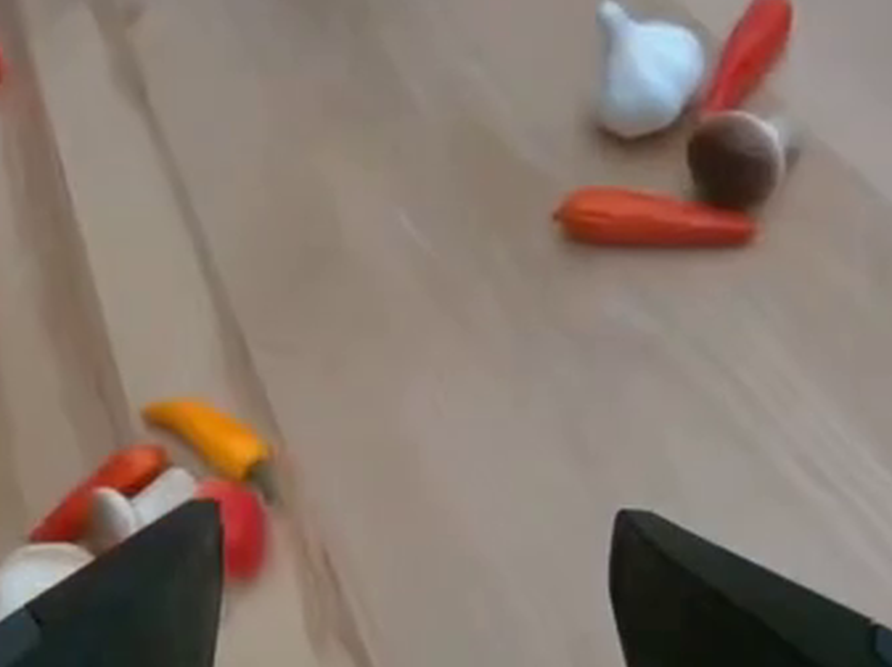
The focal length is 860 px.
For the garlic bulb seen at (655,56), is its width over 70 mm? Nope
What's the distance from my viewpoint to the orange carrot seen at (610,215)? 256 mm
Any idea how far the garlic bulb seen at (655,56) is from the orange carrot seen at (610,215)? 51 mm
